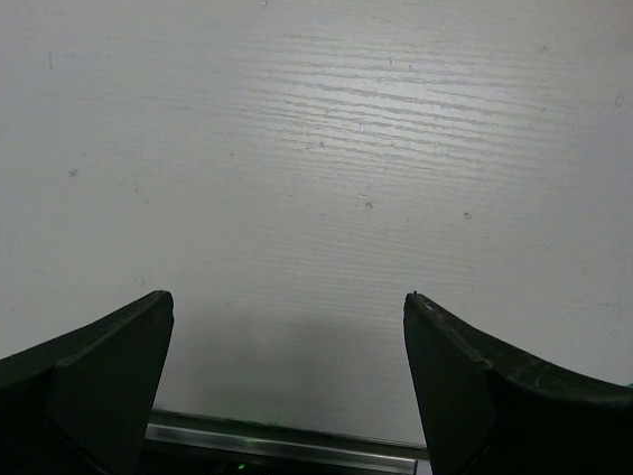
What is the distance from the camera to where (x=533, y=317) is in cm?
24.4

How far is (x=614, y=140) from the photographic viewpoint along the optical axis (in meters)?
0.240

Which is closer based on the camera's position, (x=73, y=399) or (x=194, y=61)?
(x=73, y=399)

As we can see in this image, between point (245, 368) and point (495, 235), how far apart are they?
0.520 feet

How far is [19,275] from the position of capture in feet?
0.831

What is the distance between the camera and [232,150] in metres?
0.246

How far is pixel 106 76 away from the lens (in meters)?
0.247

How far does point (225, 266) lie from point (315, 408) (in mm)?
97

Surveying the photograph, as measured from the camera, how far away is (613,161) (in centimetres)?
24.0

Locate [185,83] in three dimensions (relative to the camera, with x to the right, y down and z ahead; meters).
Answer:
(-0.073, -0.086, 0.246)

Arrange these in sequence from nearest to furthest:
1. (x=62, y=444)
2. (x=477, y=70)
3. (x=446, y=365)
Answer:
1. (x=62, y=444)
2. (x=446, y=365)
3. (x=477, y=70)

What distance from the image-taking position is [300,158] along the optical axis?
0.805 feet

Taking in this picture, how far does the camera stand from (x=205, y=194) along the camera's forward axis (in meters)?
0.248

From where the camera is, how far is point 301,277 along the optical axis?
0.248 meters

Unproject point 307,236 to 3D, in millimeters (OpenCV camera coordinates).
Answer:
(-5, 0, 247)

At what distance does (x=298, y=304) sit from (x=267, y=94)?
4.64 inches

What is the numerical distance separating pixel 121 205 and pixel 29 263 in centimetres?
6.7

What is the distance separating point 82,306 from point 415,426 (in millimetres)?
206

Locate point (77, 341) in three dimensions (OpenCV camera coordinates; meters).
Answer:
(-0.053, 0.023, 0.095)

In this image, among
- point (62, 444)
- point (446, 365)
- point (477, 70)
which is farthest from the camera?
point (477, 70)

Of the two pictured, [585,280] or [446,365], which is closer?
[446,365]

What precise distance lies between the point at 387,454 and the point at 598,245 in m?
0.165

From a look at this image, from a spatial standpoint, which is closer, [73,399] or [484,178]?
[73,399]
